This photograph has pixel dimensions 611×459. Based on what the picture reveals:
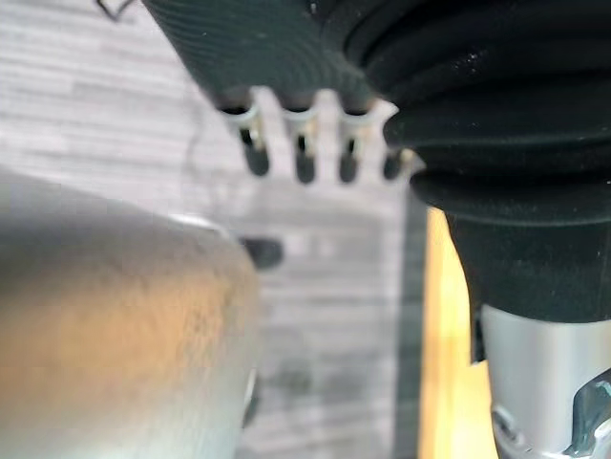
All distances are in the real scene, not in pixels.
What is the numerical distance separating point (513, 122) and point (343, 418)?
0.656 m

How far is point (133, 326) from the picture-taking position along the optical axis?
0.080m

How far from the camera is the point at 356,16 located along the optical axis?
83 mm

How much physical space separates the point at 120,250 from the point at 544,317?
5.62 inches

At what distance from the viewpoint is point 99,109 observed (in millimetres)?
481

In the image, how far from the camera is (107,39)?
487mm

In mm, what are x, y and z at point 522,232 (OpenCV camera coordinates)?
(66, -2, 91)

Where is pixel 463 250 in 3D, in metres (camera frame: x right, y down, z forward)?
(0.059, 0.004, 0.114)

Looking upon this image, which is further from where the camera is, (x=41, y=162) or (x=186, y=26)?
(x=41, y=162)

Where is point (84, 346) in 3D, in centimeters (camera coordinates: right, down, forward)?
(-5.0, 2.4, 6.3)

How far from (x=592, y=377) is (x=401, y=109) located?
0.121 metres

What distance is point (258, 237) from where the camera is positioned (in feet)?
1.801

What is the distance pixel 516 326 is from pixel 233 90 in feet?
0.529

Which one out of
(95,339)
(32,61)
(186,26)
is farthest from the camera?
(32,61)

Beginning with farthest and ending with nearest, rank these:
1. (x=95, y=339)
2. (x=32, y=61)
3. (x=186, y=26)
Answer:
(x=32, y=61)
(x=186, y=26)
(x=95, y=339)

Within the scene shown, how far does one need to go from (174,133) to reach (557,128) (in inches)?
22.11

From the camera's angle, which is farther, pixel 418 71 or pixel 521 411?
pixel 521 411

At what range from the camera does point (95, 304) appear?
0.070 metres

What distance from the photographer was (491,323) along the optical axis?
4.74 inches

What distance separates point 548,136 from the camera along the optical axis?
2.67 inches

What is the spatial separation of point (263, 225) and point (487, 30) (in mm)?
506

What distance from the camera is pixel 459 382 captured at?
44.7 cm

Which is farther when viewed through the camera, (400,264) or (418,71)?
(400,264)
